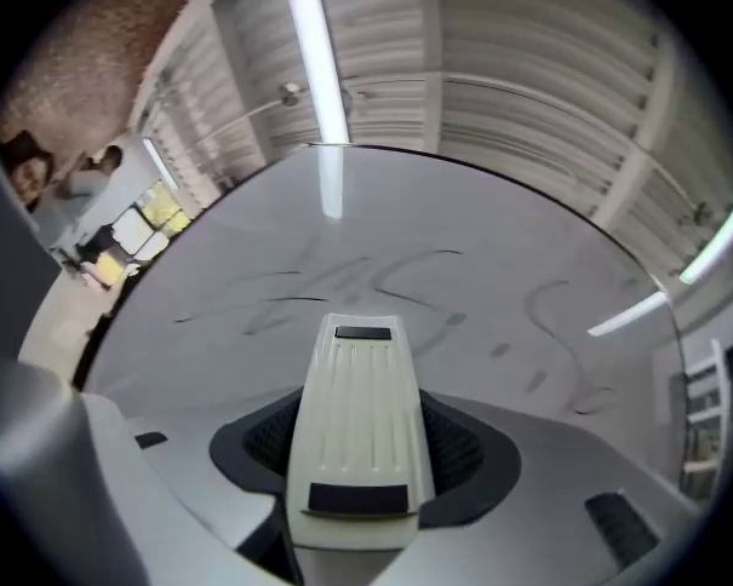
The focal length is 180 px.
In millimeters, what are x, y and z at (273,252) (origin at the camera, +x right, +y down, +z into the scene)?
(-98, -43, 178)

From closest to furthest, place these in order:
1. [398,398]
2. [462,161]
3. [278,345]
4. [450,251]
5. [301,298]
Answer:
[398,398], [278,345], [301,298], [450,251], [462,161]

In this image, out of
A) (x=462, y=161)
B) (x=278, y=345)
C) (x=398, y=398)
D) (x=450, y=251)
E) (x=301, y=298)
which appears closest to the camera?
(x=398, y=398)

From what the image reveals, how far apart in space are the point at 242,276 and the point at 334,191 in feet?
0.561

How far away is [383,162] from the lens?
30.1cm

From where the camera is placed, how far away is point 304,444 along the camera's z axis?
60 mm

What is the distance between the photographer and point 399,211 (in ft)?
0.691

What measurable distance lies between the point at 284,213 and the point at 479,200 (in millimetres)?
278

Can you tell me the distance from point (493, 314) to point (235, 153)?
2.995 meters

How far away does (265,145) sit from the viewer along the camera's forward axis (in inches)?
58.89

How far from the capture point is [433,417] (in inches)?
2.73

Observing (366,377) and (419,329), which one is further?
(419,329)

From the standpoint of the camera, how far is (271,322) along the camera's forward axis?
13.5 cm

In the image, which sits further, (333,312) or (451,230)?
(451,230)

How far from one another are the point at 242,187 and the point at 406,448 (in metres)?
0.434

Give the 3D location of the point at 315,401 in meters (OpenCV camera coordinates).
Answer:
(-0.023, 0.050, 0.075)

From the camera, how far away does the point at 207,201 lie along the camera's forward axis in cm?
217.2

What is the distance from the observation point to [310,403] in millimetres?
74

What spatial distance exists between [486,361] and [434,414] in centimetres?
7.5

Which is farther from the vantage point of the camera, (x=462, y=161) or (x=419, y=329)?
(x=462, y=161)

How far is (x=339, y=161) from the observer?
0.310m

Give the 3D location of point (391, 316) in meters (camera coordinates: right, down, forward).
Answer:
(0.019, 0.018, 0.137)
